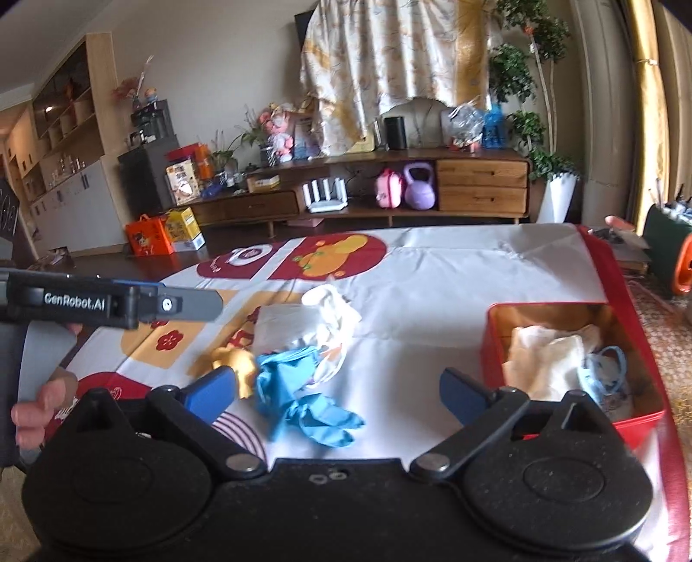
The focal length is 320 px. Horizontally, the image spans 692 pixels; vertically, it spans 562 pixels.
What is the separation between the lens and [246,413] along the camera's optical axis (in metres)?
0.331

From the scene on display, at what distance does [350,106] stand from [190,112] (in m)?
1.287

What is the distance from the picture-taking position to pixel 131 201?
2206 millimetres

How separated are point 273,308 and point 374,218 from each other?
1.591 metres

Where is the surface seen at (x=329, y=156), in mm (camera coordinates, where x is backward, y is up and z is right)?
(-1819, 830, -62)

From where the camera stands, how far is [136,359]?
440 mm

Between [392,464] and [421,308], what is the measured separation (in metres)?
0.401

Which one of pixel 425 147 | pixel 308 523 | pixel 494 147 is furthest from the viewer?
pixel 425 147

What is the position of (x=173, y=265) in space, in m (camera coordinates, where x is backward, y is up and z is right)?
(-1.975, 0.196, -1.129)

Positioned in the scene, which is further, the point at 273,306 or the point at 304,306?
the point at 273,306

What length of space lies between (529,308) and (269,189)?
5.881 feet

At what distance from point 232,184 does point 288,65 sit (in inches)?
35.57

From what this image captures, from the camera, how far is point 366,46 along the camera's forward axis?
1387mm

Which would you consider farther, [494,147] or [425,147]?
[425,147]

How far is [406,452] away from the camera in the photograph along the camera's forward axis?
26.4cm

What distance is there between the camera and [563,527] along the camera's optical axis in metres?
0.034

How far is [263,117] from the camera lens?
1832 millimetres

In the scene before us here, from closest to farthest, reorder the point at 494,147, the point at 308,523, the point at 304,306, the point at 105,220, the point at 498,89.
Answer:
1. the point at 308,523
2. the point at 304,306
3. the point at 498,89
4. the point at 494,147
5. the point at 105,220

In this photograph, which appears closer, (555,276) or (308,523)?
(308,523)

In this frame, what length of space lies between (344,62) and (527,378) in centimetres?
183.8

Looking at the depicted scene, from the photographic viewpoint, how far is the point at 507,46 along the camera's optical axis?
1.083 meters

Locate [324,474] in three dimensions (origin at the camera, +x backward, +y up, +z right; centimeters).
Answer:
(-5.8, -3.6, -0.3)

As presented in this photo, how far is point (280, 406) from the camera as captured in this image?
29.1 centimetres
